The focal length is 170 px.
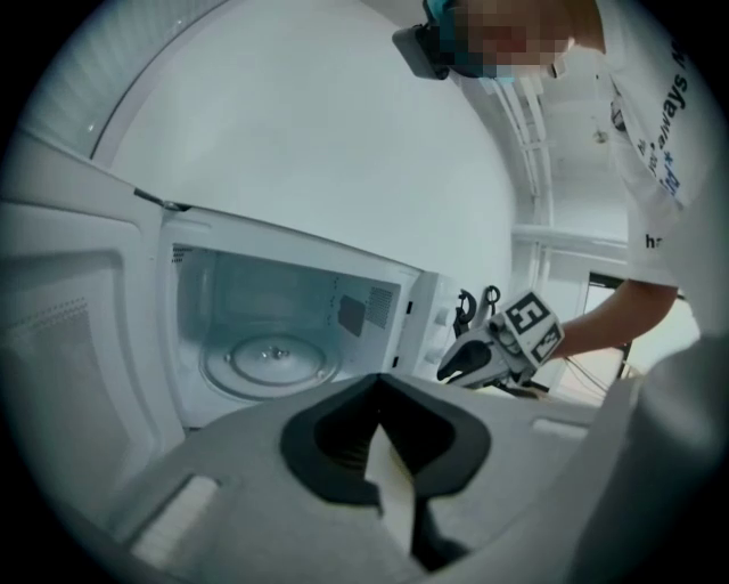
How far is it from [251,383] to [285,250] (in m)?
0.197

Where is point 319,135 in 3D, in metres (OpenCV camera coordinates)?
(-0.158, -0.493, 0.423)

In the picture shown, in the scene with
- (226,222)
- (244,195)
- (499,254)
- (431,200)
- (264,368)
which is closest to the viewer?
(226,222)

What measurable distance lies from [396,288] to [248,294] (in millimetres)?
332

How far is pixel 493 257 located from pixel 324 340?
1.855m

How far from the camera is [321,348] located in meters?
0.373

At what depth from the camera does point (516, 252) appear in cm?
237.7

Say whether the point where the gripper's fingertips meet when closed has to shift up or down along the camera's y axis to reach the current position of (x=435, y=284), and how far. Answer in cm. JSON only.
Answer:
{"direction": "up", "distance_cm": 6.3}

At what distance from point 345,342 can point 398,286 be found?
0.198 metres

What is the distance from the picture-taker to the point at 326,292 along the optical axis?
1.579 ft

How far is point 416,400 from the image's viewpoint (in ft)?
0.220

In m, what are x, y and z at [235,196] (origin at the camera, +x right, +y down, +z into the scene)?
(-0.327, -0.229, 0.325)

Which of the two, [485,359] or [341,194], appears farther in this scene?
[341,194]

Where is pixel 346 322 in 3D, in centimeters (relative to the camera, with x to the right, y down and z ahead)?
(-5.4, 7.7, 40.8)

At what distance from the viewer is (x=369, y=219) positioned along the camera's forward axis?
0.603 metres

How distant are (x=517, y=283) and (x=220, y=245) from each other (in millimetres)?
3428

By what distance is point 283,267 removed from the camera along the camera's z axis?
396 mm

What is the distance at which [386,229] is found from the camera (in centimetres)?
65.9

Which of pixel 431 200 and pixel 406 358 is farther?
pixel 431 200

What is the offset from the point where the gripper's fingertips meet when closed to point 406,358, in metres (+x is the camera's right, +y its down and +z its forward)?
(0.058, 0.070, 0.184)

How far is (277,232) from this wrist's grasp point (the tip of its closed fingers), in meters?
0.156

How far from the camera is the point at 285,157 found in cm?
38.5

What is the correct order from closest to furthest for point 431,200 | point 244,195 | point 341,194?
point 244,195 < point 341,194 < point 431,200

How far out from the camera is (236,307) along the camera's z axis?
33.3cm

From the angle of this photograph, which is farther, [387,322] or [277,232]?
[387,322]

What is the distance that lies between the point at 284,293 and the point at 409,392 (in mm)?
408

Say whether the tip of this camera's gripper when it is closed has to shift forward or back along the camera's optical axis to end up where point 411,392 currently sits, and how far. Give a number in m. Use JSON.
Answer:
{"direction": "back", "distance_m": 0.036}
